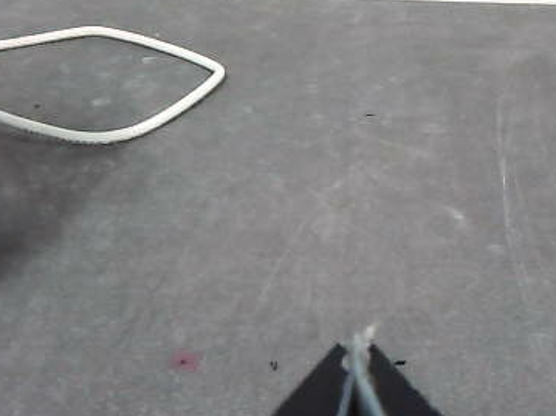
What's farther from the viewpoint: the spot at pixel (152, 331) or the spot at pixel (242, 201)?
The spot at pixel (242, 201) is further.
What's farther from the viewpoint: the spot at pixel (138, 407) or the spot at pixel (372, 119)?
The spot at pixel (372, 119) is further.
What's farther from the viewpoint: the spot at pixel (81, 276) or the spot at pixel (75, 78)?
The spot at pixel (75, 78) is further.
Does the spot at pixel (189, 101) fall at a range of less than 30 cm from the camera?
no
